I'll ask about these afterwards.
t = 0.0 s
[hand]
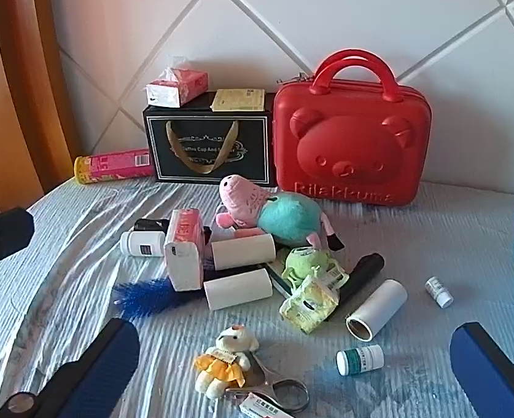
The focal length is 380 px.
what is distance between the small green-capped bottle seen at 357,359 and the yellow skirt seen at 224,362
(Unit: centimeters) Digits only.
17.9
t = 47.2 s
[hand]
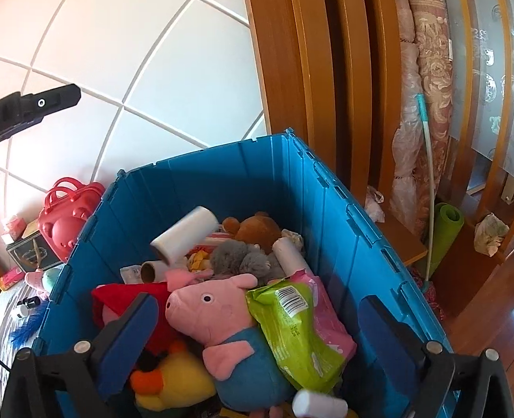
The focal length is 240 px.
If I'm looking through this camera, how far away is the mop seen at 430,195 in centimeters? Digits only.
88.9
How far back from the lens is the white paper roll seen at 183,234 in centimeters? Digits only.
34.6
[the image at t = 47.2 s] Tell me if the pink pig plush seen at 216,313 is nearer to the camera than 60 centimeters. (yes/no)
Yes
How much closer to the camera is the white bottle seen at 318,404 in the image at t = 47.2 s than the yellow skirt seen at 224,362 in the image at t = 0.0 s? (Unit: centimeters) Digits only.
30.2
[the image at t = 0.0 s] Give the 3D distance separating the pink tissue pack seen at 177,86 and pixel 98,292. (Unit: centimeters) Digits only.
42.4
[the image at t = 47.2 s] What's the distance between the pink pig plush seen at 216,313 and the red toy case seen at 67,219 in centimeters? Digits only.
68.1
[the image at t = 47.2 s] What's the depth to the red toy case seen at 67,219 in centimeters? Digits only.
61.1
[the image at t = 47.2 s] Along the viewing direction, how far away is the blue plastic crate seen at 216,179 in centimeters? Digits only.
55.6
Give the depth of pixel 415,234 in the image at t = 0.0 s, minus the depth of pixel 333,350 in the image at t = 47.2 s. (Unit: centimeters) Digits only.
45.7
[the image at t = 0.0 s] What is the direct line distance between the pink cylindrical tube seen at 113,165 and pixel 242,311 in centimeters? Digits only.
50.2
